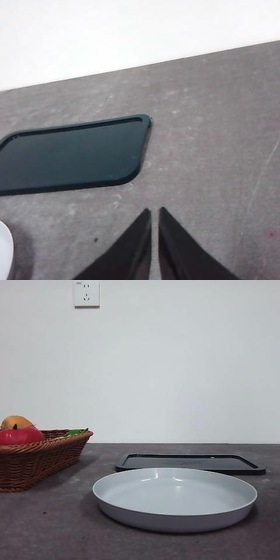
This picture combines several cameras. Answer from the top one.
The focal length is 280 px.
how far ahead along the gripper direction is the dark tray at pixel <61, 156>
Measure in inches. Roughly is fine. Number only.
11
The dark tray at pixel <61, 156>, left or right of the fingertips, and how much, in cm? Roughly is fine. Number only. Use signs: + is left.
13
